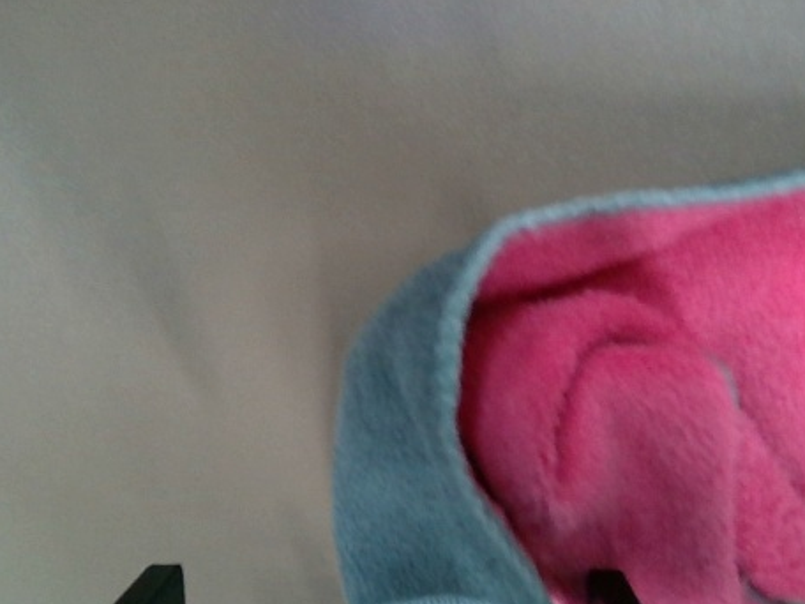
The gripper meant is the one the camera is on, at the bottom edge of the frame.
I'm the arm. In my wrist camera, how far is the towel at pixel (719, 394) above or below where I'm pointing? up 2.0in
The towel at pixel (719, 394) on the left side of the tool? no
